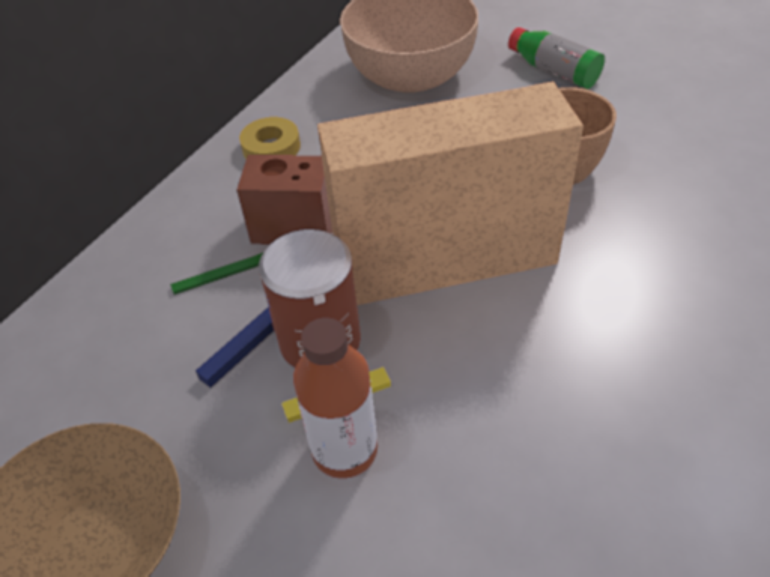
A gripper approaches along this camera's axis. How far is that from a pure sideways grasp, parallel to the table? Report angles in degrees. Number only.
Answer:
49
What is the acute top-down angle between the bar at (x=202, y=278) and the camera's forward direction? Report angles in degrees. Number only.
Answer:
70
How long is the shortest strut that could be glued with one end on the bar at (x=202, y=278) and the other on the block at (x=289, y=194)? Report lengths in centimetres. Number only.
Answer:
1.2
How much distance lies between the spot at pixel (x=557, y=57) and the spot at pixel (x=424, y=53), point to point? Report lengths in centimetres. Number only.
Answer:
17.4
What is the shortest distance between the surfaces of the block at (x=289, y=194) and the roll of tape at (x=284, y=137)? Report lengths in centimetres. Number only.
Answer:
7.1
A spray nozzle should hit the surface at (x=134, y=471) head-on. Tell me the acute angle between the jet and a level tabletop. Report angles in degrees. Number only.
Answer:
45
